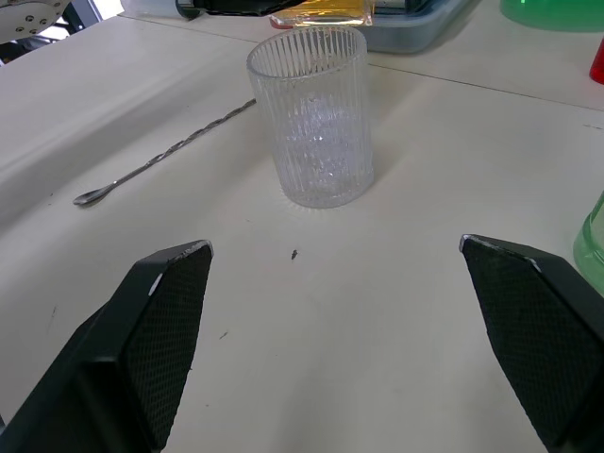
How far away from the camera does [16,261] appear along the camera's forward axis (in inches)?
10.49

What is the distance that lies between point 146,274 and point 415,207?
0.20 meters

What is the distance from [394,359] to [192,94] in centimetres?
35.1

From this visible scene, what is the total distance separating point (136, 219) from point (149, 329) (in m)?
0.23

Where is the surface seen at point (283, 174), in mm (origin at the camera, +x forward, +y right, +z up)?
(249, -12, 32)

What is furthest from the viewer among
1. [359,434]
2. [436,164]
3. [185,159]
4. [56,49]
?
[56,49]

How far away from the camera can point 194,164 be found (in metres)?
0.31

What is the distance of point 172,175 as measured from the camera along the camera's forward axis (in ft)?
1.01

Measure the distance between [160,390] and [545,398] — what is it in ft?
0.24

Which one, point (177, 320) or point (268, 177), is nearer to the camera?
point (177, 320)

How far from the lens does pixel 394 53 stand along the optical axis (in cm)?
38.2

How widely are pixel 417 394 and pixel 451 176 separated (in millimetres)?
149

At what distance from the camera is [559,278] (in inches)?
2.72

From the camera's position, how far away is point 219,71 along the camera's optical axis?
43.7cm

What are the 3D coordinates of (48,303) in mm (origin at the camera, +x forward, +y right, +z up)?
(235, -162, -52)

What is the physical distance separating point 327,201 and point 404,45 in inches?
8.58

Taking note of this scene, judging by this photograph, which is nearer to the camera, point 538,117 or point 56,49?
point 538,117

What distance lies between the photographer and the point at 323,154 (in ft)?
0.73

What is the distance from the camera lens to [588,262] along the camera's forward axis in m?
0.18

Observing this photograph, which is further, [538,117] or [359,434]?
[538,117]

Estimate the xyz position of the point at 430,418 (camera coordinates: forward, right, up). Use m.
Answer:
(0.149, 0.052, -0.080)

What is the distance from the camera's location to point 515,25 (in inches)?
15.00

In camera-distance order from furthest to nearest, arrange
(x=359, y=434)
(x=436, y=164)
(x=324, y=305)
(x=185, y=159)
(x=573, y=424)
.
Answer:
1. (x=185, y=159)
2. (x=436, y=164)
3. (x=324, y=305)
4. (x=359, y=434)
5. (x=573, y=424)
